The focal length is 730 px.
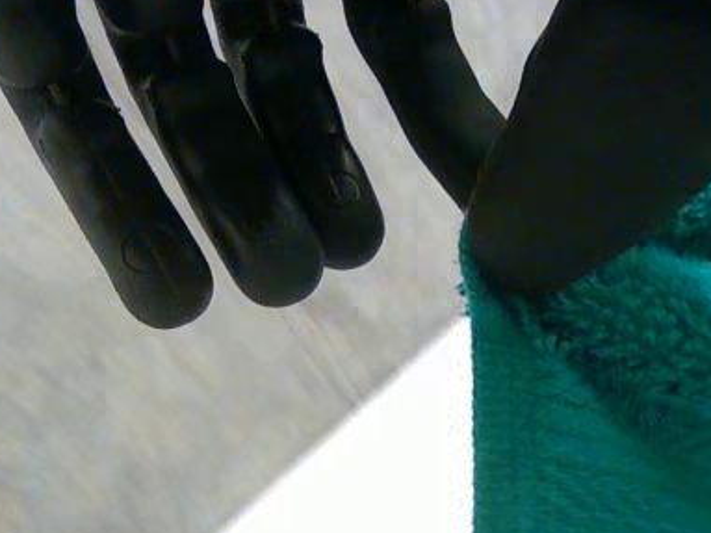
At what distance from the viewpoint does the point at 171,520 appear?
65.3 centimetres

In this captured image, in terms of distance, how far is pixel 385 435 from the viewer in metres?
0.634

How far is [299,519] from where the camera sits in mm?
596

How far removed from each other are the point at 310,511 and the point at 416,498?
12.1 centimetres

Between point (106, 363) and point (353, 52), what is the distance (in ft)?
1.232

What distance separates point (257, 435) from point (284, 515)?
9.2 centimetres

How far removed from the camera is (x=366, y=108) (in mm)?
733

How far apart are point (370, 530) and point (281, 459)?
19.9 centimetres

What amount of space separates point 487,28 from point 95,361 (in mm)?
520

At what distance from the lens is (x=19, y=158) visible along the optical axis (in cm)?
61.0

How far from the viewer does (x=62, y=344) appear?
62.0 cm

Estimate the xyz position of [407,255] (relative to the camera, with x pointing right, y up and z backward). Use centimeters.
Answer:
(5.3, 1.1, -75.0)

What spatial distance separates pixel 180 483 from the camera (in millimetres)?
657

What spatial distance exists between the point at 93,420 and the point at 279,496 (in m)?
0.179

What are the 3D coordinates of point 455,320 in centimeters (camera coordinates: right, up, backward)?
(10.6, -5.8, -77.0)

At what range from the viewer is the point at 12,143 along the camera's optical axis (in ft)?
1.994

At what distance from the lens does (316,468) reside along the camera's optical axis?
665mm

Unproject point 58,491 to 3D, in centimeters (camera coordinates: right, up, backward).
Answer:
(-25.6, -19.4, -61.7)
